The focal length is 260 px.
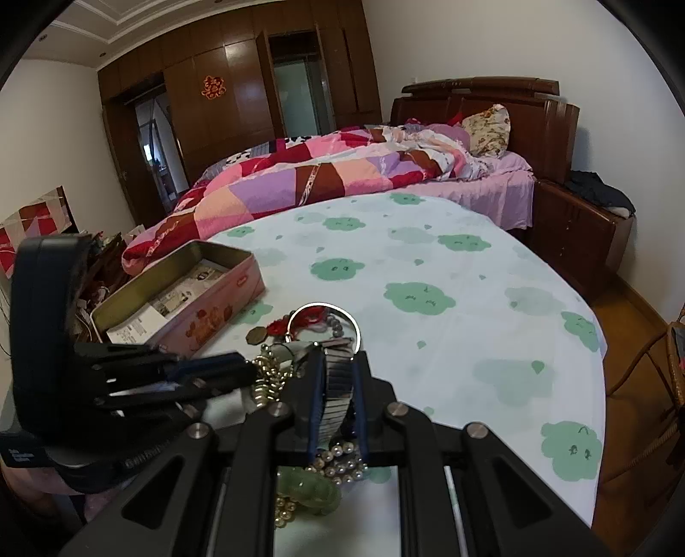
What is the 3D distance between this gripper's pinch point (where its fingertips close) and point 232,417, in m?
0.11

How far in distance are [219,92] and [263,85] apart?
1.808ft

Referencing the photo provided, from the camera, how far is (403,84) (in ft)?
7.26

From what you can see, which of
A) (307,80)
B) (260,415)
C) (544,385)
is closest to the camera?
(260,415)

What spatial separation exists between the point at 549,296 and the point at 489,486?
0.802 ft

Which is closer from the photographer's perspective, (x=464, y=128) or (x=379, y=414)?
(x=379, y=414)

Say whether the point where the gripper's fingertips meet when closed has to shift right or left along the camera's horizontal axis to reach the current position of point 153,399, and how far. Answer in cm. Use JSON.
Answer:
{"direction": "left", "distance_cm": 9.2}

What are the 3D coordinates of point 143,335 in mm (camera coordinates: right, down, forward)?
(-234, 52, 256)

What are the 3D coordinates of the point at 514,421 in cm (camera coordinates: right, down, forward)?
(11.8, 8.5, 12.6)

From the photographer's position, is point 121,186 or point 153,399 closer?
point 153,399

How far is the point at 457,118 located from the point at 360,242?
68.29 inches

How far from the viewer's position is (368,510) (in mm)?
109

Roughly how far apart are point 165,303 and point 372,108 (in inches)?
143.03

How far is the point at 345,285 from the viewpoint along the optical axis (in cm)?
28.6

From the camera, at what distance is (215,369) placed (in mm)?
152

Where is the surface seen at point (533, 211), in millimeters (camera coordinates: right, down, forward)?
(1067, -436, 1057)

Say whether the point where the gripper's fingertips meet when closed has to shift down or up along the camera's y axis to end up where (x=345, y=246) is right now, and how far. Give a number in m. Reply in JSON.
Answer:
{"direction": "up", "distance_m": 0.098}

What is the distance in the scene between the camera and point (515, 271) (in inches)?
9.54

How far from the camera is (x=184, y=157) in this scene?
259.1cm

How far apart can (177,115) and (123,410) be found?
3.56 meters

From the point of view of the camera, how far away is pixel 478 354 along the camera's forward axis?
7.10 inches

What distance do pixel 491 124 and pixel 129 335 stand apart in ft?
5.89

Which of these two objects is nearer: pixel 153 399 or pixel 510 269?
pixel 153 399

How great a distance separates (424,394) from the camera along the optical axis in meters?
0.17

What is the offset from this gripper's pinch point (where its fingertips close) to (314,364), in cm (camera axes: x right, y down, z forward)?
(-0.9, -0.7, -2.4)

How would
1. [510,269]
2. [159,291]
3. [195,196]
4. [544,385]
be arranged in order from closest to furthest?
1. [544,385]
2. [510,269]
3. [159,291]
4. [195,196]

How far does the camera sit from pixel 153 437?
81 millimetres
